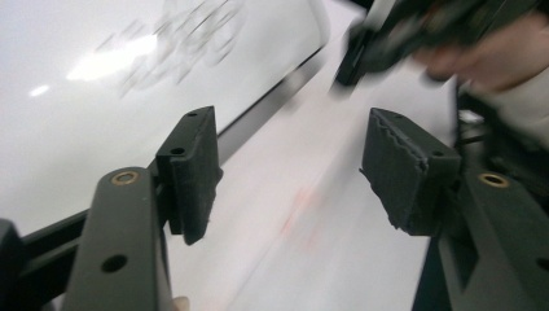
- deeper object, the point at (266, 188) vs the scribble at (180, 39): The point at (266, 188).
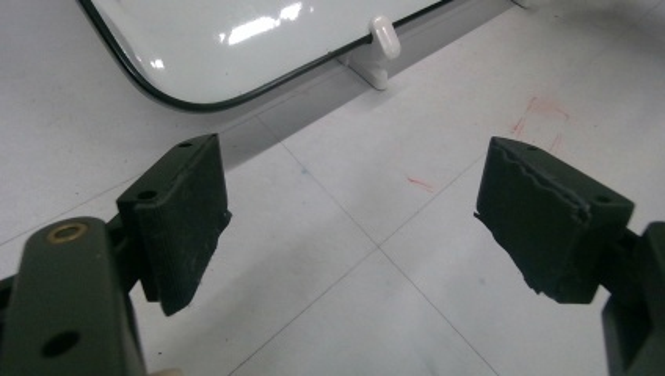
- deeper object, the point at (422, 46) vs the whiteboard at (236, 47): The point at (422, 46).
